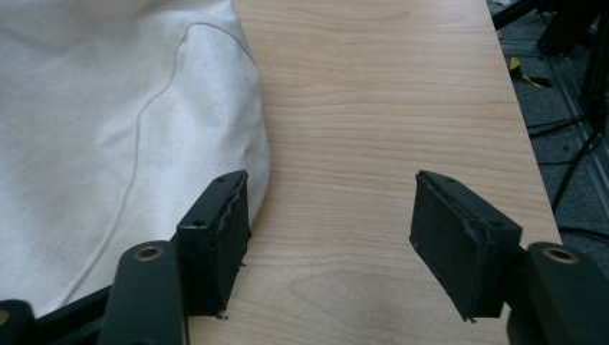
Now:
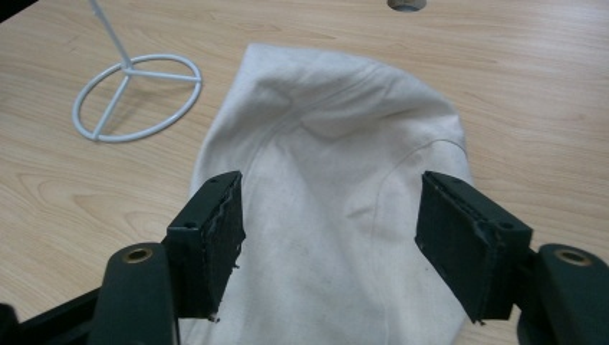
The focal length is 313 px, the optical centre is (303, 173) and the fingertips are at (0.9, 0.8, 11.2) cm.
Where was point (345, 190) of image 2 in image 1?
[99, 115]
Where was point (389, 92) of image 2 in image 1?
out of view
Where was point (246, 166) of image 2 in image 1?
out of view
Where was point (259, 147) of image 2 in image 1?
out of view
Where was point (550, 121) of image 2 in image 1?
[375, 21]
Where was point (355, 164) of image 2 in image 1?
[112, 79]
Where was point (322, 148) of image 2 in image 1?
[45, 59]
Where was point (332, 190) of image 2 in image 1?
[71, 114]
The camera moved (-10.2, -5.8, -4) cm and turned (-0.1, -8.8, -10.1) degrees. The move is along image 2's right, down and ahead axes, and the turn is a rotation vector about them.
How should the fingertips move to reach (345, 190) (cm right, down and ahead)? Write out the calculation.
Same point in image 1: (99, 115)
Lens distortion: small
Without the rotation = (99, 115) rotated by (0.1, 8.8, 10.1) degrees = (173, 91)
Shift in x = 173 - 345 = -172 px
Pixels from centre = 173 - 303 = -130 px
Depth = (focal length × move right - pixels from centre × move ahead) / shift = (313 × (-10.2) - (-130) × (-4)) / (-172) = (-3192.6 - 520) / (-172) = -3712.6 / (-172) = 21.6 cm
Right of the camera = (x - centre x) × depth / focal length = (345 - 303) × 21.6 / 313 = 2.9 cm
Down from the camera = (y - centre y) × depth / focal length = (190 - 173) × 21.6 / 313 = 1.2 cm
Offset = (right, down, depth) - fingertips = (2.9, 1.2, 21.6) - (0.9, 0.8, 11.2) = (2.0, 0.4, 10.4) cm
Between the fingers? no
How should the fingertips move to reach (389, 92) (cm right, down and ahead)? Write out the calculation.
Same point in image 1: out of view, so can't triangulate
Depth by eye ≈ 18.7 cm
Right of the camera = (x - centre x) × depth / focal length = (389 - 303) × 18.7 / 313 = 5.1 cm
Down from the camera = (y - centre y) × depth / focal length = (92 - 173) × 18.7 / 313 = -4.8 cm
Offset = (right, down, depth) - fingertips = (5.1, -4.8, 18.7) - (0.9, 0.8, 11.2) = (4.2, -5.6, 7.5) cm
Between the fingers? no
